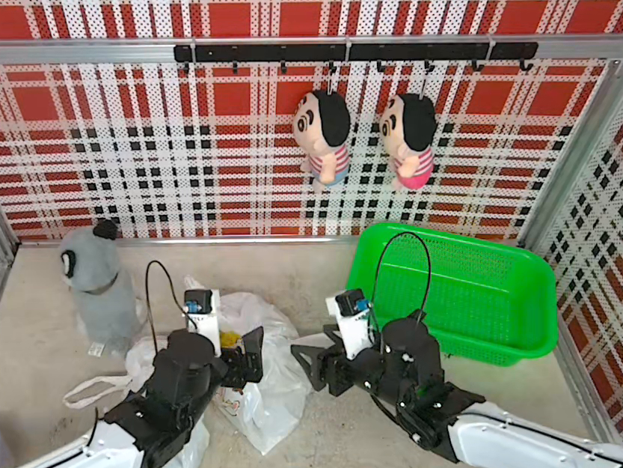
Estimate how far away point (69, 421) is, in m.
0.960
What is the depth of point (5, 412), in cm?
97.0
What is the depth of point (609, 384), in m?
1.016
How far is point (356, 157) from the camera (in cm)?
112.8
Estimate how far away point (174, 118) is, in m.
1.050
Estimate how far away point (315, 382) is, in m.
0.779
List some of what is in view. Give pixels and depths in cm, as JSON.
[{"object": "blue-dressed hanging doll", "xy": [322, 117], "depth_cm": 92.8}, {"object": "grey plush dog toy", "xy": [105, 305], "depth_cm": 100.7}, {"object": "pink-dressed hanging doll", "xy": [408, 126], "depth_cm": 94.0}]
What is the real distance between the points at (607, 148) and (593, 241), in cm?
17.3
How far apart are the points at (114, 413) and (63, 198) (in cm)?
71.3
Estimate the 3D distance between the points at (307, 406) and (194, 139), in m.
0.560
